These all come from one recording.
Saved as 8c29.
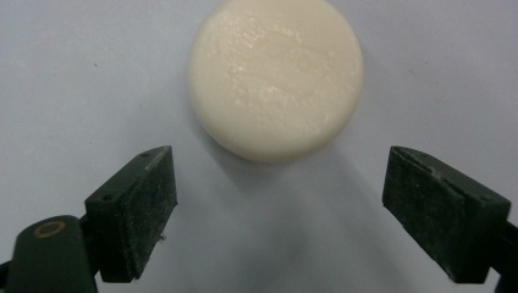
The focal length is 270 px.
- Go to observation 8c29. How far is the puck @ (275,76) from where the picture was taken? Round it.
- about 0.09 metres
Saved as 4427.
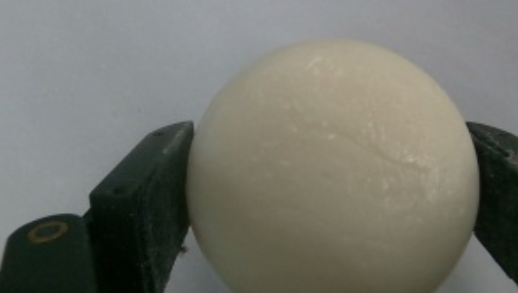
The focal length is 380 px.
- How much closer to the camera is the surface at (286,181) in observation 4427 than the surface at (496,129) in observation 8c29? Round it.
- 0.05 metres
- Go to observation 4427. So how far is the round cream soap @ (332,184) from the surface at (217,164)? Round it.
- about 0.02 metres
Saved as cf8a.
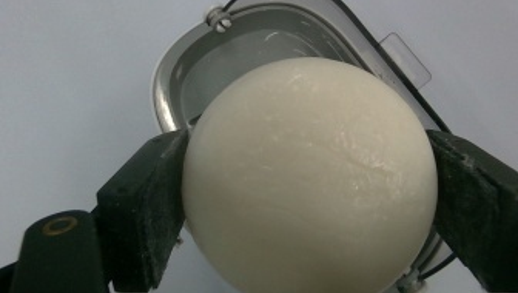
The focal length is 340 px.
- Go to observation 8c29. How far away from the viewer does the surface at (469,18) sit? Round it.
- about 0.13 metres
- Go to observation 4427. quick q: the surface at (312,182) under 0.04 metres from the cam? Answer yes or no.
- no
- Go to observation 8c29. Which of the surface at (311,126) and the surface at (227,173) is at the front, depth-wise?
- the surface at (311,126)
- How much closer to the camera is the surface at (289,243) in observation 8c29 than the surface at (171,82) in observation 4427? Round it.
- 0.02 metres
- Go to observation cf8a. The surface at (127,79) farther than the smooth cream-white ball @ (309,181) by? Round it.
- about 0.12 metres
